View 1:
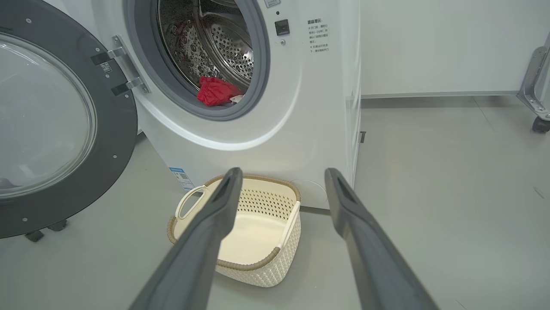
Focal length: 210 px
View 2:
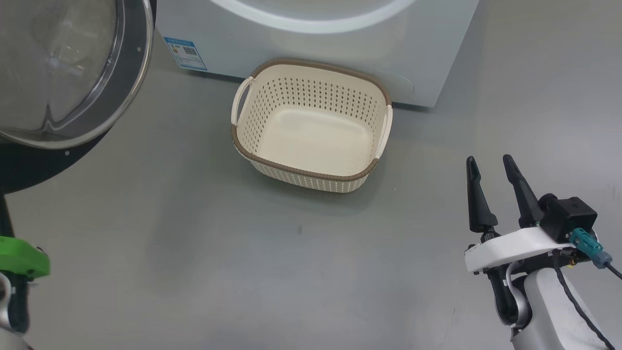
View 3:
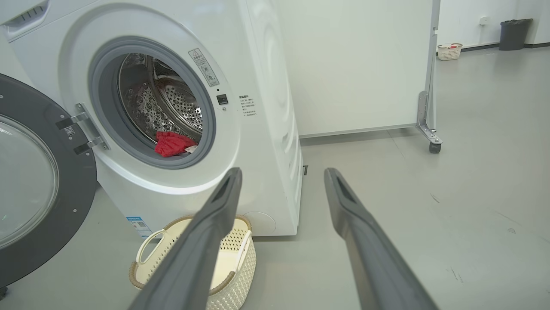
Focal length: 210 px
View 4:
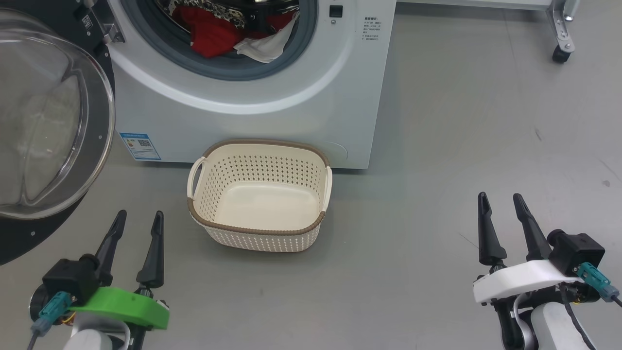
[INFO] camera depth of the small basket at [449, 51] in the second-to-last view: 210.7 centimeters.
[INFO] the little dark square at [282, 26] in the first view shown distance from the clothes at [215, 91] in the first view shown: 25.4 centimeters.
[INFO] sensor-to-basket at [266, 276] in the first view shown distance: 40.4 centimeters.
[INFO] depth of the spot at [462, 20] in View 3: 216.1 centimeters.
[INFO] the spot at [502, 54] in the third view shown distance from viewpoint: 208.4 centimeters.
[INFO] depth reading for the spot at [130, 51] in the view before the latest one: 41.8 centimeters.
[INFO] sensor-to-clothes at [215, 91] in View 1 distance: 52.1 centimeters.
